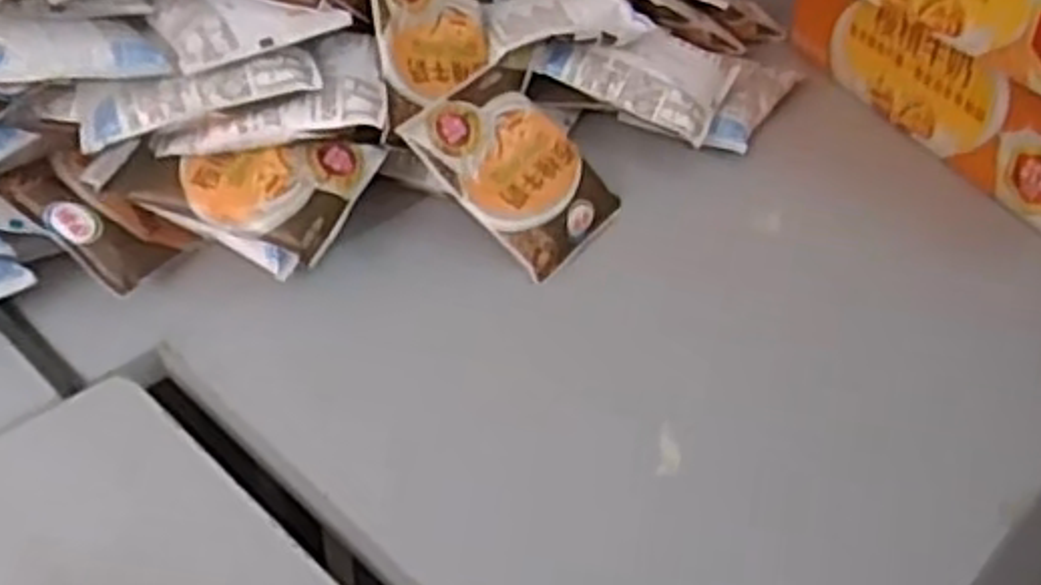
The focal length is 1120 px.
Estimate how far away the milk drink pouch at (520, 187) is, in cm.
70.5
